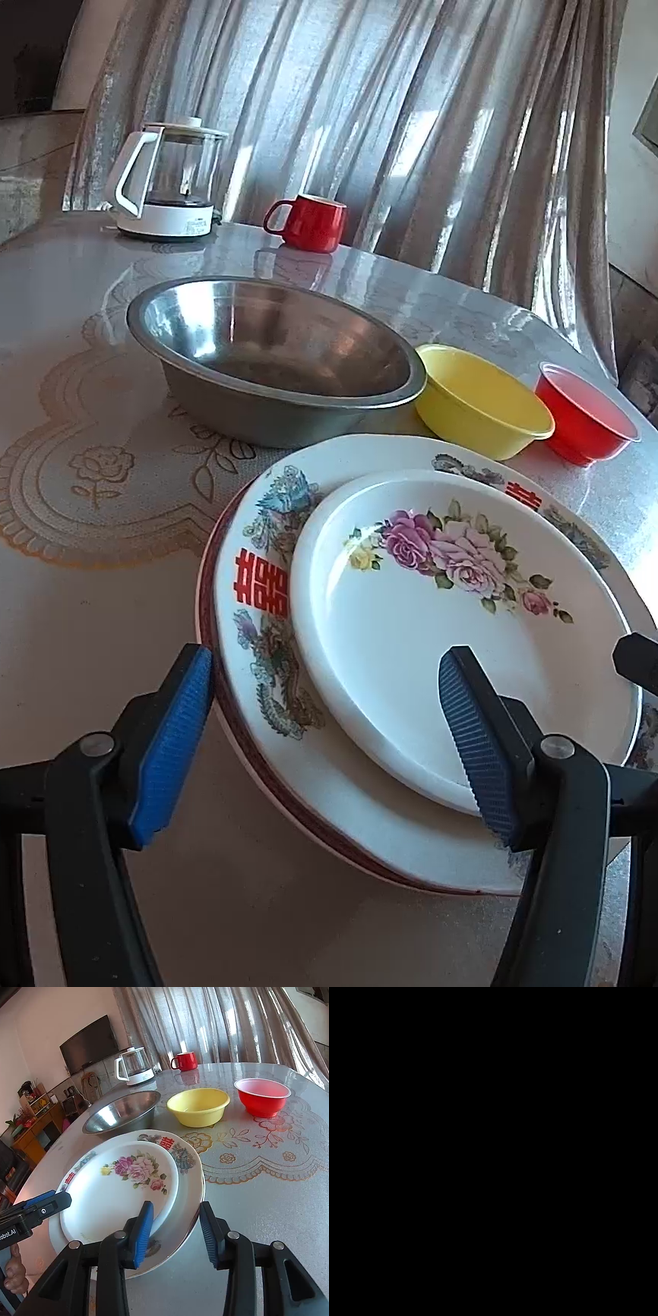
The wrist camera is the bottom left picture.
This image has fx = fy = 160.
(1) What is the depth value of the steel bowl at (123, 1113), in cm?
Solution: 34.4 centimeters
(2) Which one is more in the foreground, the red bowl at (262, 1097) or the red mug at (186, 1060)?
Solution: the red bowl
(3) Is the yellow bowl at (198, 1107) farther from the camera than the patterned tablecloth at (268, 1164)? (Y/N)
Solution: Y
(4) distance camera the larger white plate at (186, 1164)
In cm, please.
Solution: 14.9 centimeters
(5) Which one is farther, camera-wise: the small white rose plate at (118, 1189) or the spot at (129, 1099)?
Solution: the spot at (129, 1099)
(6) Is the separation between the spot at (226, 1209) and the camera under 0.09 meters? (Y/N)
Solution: N
